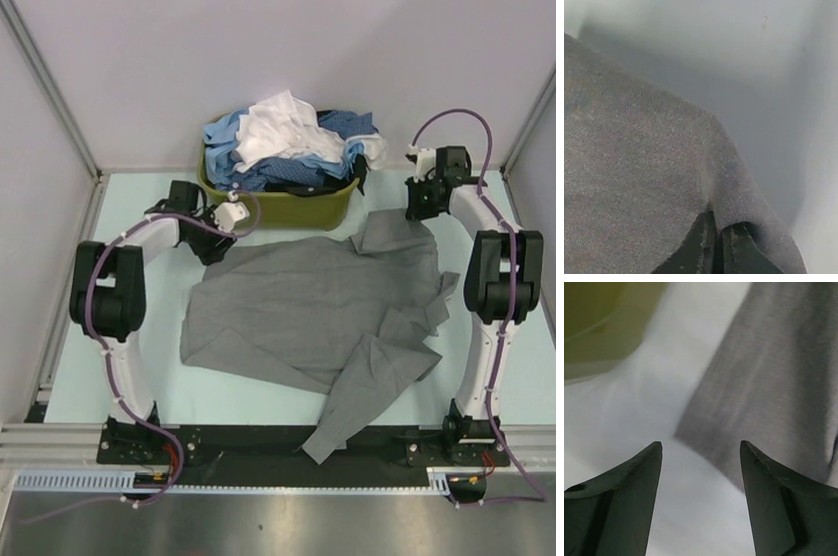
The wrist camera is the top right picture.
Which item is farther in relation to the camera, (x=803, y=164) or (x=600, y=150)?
(x=803, y=164)

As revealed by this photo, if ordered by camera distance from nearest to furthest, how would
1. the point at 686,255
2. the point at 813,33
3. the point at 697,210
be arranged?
the point at 686,255 → the point at 697,210 → the point at 813,33

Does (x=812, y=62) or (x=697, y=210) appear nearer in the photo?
(x=697, y=210)

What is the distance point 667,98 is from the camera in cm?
17.2

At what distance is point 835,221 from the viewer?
21.9 centimetres

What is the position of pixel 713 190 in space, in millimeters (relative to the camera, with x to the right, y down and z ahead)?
(4, 18, 154)

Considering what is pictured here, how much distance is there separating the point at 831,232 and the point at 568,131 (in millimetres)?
132

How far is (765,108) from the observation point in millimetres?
219

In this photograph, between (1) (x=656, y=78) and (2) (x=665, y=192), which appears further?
(1) (x=656, y=78)

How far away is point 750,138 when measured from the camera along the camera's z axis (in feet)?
0.719

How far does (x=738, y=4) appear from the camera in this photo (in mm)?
220

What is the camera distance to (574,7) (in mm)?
228

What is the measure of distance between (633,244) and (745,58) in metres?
0.102

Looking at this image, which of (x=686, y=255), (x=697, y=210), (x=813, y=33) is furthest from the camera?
(x=813, y=33)

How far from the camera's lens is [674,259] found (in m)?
0.105

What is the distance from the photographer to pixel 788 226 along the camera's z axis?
0.221m

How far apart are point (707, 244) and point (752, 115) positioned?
0.367ft

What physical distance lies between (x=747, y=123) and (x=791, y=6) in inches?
2.30

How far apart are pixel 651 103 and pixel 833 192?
10.2 cm

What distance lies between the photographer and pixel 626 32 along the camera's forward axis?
225 mm

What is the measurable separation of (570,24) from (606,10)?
1.9 centimetres

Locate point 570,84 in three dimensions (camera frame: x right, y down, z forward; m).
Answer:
(-0.050, -0.020, 0.181)

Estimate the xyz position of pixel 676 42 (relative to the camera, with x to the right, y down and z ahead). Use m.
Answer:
(-0.012, -0.045, 0.223)
